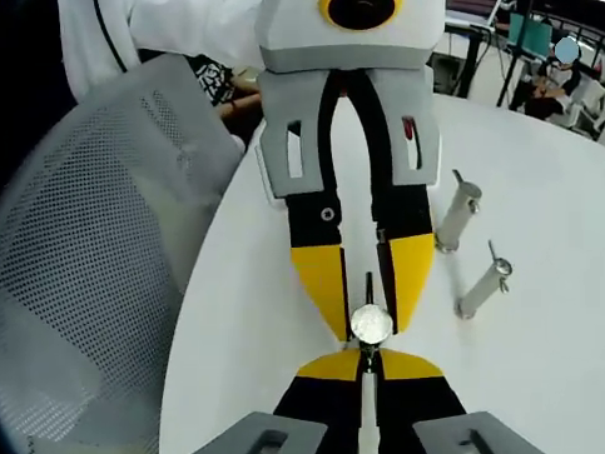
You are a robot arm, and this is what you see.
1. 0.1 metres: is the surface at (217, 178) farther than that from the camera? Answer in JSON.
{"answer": true}
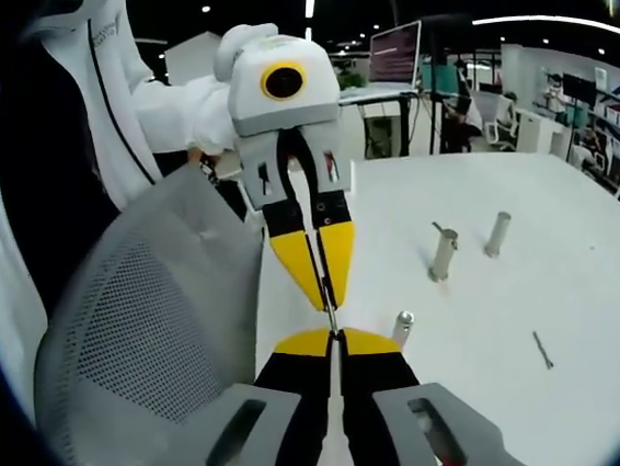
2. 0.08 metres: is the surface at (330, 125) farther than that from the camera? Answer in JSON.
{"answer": true}
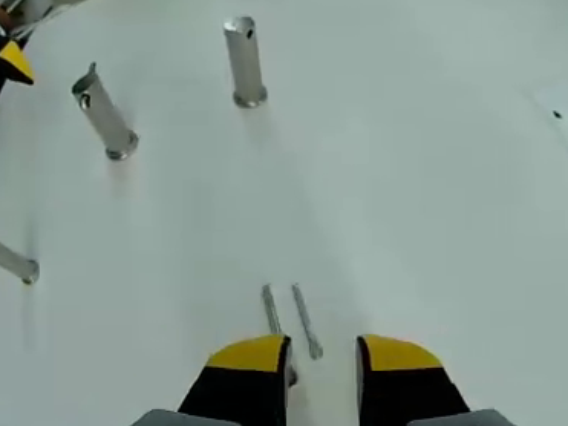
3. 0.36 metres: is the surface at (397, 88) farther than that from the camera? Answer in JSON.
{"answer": false}
